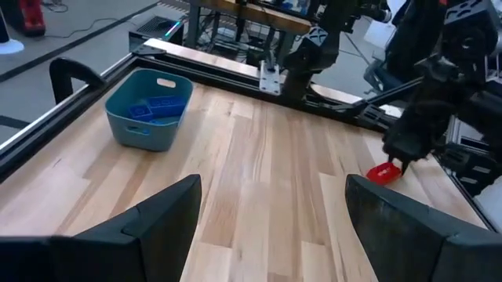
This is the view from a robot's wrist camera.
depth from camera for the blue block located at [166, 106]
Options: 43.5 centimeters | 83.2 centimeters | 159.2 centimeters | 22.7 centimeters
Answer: 43.5 centimeters
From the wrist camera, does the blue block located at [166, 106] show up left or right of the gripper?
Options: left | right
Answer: left
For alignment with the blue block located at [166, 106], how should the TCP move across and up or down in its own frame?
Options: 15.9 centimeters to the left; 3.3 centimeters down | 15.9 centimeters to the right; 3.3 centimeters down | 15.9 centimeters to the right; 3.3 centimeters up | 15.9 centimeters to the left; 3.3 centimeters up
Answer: 15.9 centimeters to the left; 3.3 centimeters down
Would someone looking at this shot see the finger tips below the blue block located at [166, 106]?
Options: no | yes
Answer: yes
